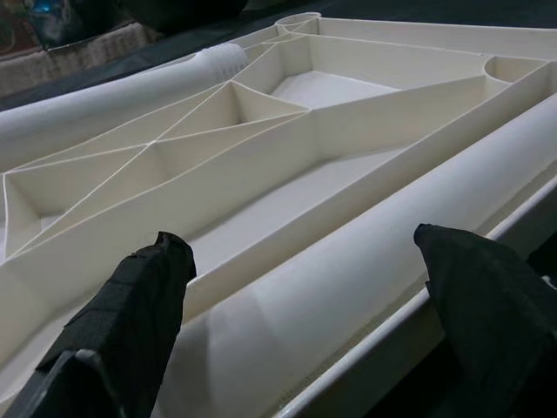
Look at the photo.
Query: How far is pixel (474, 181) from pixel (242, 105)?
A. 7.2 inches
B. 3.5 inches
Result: A
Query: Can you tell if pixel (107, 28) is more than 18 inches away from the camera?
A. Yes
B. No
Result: A
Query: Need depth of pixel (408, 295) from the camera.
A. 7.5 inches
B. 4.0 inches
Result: B
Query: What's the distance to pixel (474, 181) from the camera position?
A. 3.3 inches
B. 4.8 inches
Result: B
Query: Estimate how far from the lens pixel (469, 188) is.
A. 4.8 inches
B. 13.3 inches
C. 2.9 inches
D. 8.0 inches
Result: A
